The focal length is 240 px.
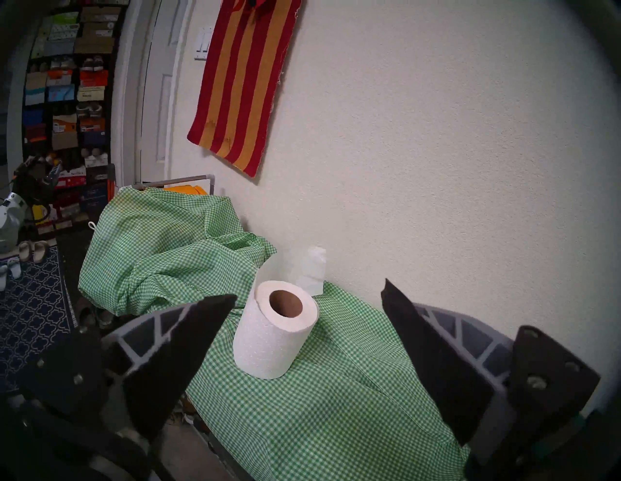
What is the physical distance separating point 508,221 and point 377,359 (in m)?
0.309

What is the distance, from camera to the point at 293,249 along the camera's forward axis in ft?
1.352

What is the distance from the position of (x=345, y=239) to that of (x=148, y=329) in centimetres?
47.9

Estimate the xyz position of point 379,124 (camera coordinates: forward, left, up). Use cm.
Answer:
(43.4, -13.8, 21.0)

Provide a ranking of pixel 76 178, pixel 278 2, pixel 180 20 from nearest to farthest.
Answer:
pixel 278 2 → pixel 180 20 → pixel 76 178

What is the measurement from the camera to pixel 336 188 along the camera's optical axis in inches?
20.42

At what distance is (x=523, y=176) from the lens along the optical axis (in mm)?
310

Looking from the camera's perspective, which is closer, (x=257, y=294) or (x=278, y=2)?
(x=257, y=294)

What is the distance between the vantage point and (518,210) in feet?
1.066

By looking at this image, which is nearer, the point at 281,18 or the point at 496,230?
the point at 496,230

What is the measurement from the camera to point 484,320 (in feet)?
1.267

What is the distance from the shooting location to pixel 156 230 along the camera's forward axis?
18.52 inches

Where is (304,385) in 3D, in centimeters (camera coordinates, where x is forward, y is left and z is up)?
(30.6, 0.3, -20.5)

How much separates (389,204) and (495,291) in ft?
0.801

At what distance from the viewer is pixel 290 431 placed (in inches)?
9.86

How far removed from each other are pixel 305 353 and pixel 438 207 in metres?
0.333

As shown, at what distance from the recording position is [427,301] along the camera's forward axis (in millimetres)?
447

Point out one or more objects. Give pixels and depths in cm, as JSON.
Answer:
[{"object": "roll", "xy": [269, 343], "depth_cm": 26.8}]
